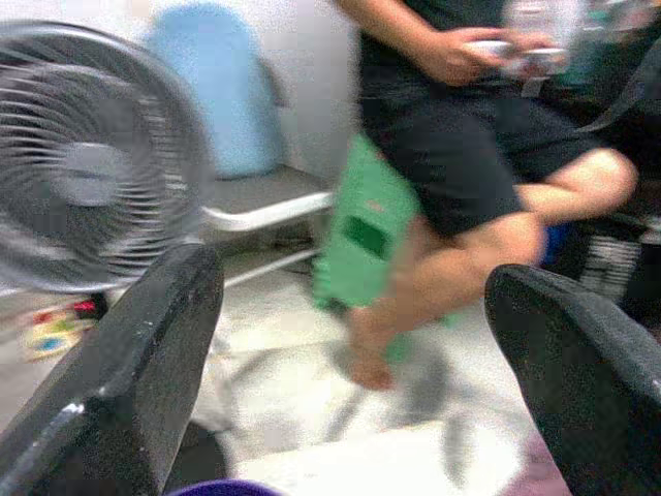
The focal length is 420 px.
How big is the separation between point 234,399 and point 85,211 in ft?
2.230

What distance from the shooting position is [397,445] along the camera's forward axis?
3.090 feet

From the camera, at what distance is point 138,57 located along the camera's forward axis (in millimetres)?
436

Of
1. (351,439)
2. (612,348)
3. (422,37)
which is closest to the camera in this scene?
(612,348)

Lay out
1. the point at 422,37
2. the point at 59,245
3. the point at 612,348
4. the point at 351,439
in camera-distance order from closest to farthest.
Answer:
the point at 612,348 < the point at 59,245 < the point at 422,37 < the point at 351,439

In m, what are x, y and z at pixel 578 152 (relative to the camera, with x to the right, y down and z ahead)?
(0.517, -0.201, 0.876)

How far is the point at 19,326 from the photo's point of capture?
3.779ft

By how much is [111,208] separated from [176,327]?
0.479m

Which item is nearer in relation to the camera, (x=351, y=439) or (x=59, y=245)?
(x=59, y=245)

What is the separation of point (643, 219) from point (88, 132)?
3.954ft

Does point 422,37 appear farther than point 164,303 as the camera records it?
Yes

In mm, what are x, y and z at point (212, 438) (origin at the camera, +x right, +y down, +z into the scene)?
(-258, 408, 898)

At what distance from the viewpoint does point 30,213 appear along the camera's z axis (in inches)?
17.52

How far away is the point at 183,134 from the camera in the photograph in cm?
51.4

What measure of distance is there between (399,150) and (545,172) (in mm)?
334

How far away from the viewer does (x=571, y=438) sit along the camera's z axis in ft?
0.236

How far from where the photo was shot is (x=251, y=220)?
1017mm

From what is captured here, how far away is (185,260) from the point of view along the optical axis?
84 mm

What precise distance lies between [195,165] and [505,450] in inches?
35.47

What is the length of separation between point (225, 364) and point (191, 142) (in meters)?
0.738

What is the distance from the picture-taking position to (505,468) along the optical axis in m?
0.911

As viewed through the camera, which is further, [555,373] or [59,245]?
[59,245]

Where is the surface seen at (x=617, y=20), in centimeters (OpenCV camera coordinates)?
(78.0, -62.5, 114.6)
